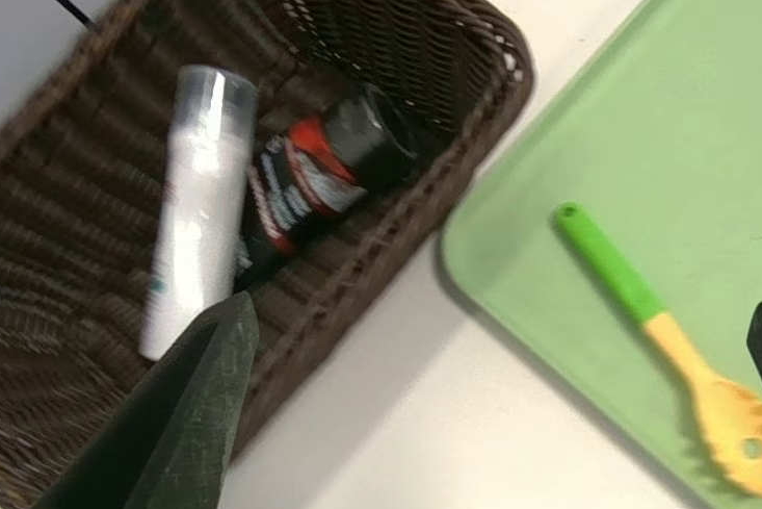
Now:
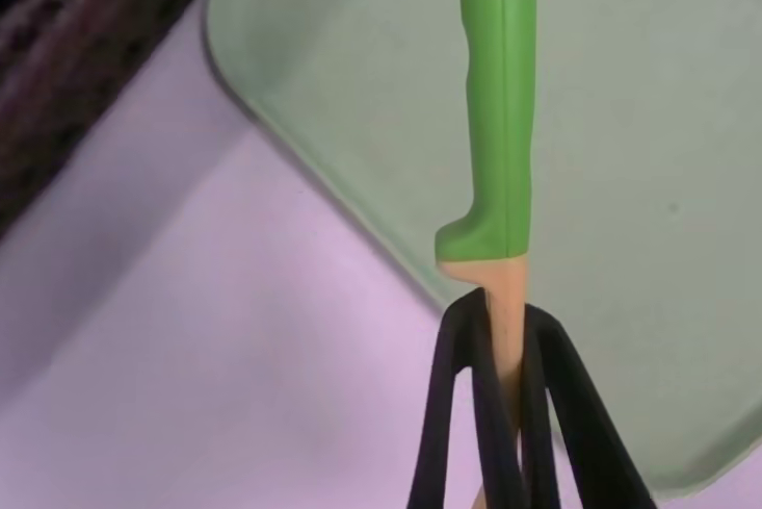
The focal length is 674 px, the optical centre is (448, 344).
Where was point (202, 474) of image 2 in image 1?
out of view
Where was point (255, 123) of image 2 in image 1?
[473, 314]
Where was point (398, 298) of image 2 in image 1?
[596, 437]
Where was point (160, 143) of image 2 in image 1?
[400, 335]
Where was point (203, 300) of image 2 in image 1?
[434, 452]
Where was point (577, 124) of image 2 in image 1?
[724, 291]
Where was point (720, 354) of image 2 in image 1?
out of view
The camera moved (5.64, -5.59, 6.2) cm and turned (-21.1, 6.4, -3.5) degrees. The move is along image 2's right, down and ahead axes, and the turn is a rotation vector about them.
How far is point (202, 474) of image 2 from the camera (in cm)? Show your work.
In image 1: out of view, so can't triangulate
Estimated depth: about 29.1 cm
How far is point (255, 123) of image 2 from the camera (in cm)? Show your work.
In image 1: (473, 314)
Lens distortion: small
With the camera's turn undone = (473, 314) rotated by (21.1, -6.4, 3.5) degrees = (406, 48)
Parallax in x = 406 - 255 = 151 px
Pixels from centre = 406 - 448 = -42 px
Depth = (focal length * move right - pixels from centre * move ahead) / parallax = (674 * 5.64 - (-42) * 6.2) / 151 = (3801.36 - (-260.4)) / 151 = 4061.76 / 151 = 26.9 cm
